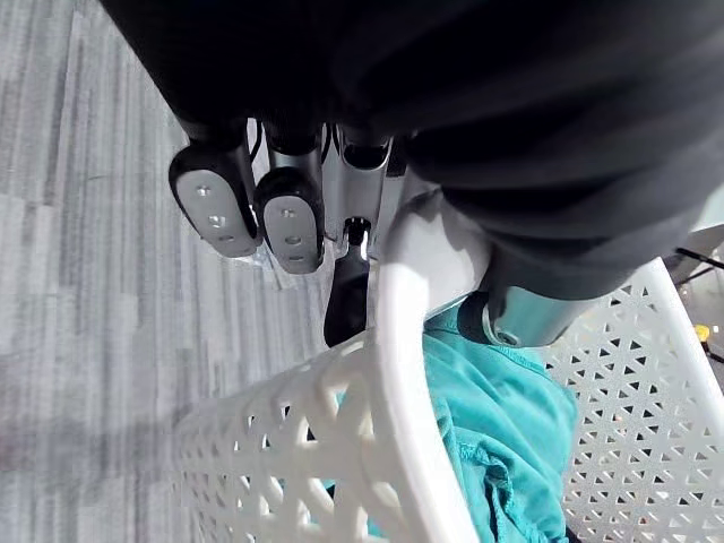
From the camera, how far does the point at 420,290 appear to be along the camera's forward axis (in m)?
0.07

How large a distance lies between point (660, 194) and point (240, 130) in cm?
8.6

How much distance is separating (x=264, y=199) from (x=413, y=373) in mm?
62

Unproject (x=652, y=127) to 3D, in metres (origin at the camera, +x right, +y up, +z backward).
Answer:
(0.036, 0.020, -0.043)

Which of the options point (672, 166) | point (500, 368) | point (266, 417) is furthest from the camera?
point (500, 368)

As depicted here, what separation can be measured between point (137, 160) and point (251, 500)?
84.7 cm

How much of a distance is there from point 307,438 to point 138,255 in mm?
770

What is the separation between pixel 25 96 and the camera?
586 millimetres

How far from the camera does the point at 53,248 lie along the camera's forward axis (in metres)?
0.58

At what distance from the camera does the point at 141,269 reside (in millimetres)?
696

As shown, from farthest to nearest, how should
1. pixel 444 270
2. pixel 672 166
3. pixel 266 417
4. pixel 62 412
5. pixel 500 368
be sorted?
pixel 62 412, pixel 500 368, pixel 266 417, pixel 444 270, pixel 672 166

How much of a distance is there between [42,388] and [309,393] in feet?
2.29

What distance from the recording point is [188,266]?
2.551 feet

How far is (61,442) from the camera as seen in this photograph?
54.5 cm

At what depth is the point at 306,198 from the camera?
0.09 metres

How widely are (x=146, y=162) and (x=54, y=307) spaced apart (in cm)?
35.4

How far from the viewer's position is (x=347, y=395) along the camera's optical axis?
7.2 centimetres

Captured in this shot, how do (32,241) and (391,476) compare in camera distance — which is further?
(32,241)

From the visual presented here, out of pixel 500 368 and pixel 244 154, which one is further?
pixel 500 368

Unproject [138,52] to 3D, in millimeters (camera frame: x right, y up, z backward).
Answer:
(-41, 41, -60)

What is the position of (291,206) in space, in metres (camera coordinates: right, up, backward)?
(-0.022, 0.021, -0.094)

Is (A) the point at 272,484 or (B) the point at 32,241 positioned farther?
(B) the point at 32,241

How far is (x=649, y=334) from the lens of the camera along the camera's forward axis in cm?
19.5
